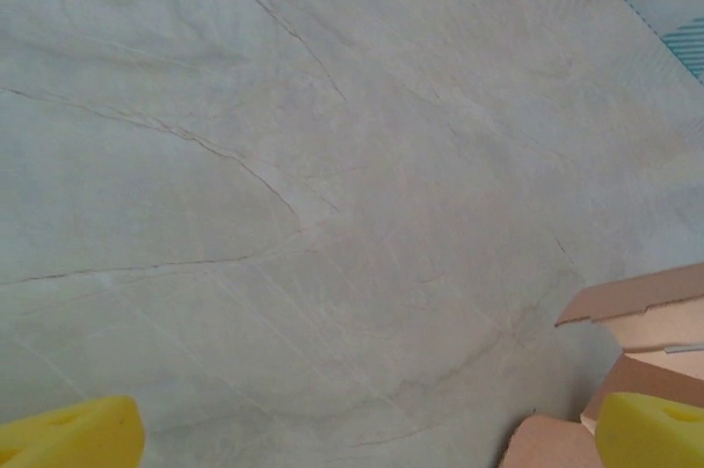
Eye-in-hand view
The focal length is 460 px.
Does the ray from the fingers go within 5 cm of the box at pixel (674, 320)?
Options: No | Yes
No
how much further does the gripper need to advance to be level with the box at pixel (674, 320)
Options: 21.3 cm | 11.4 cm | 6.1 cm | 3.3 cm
6.1 cm
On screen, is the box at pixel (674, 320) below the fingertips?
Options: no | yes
no
